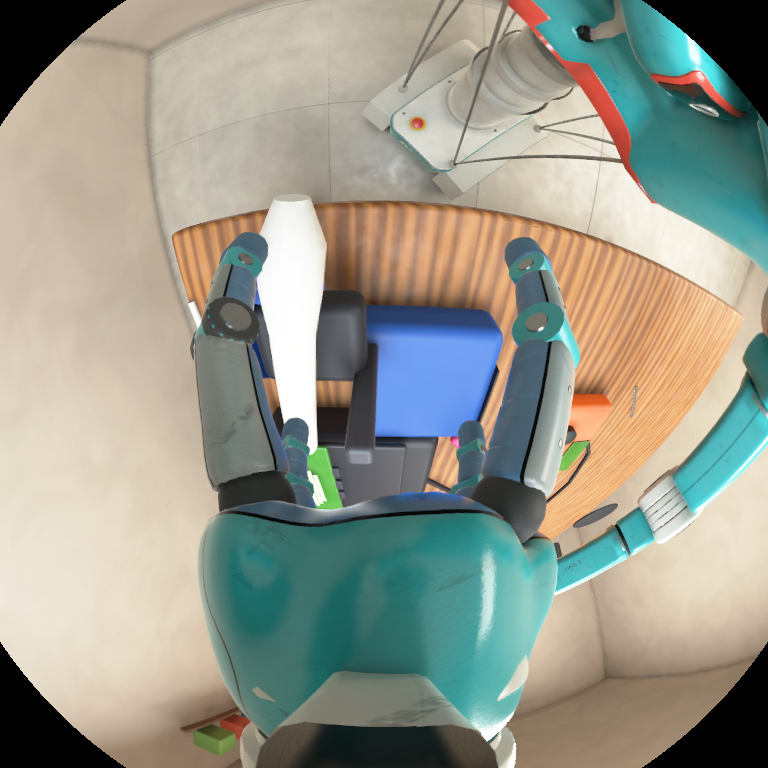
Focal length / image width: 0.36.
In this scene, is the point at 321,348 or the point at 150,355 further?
the point at 150,355

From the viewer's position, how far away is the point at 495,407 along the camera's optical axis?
0.534 metres

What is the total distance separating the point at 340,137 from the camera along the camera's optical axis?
0.707 metres

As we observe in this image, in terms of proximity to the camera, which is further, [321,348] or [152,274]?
[152,274]

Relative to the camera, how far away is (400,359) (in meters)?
0.358

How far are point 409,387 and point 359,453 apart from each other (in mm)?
184

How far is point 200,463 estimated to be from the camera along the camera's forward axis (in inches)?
51.56

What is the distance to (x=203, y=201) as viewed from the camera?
0.815 m

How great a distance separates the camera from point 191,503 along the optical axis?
1.172m

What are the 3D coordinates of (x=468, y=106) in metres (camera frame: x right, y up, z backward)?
(0.193, 0.634, -0.389)

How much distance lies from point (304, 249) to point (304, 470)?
0.114 m

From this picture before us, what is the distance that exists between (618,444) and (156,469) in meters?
1.833

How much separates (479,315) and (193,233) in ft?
1.426

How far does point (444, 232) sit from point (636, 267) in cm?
35.6

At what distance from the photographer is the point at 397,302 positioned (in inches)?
15.31

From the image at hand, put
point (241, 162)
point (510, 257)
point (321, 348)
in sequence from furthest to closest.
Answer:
point (241, 162)
point (321, 348)
point (510, 257)

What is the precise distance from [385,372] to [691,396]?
1.034 metres

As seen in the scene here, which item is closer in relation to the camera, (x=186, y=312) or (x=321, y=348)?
(x=321, y=348)

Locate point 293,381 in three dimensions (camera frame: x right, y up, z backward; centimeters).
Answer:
(-7.2, 0.2, -21.4)

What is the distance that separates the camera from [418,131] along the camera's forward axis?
542 millimetres

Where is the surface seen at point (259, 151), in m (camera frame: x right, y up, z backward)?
(-0.466, 0.871, -0.713)

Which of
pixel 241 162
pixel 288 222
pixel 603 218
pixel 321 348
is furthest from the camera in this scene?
pixel 603 218

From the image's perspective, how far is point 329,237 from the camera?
0.324 meters
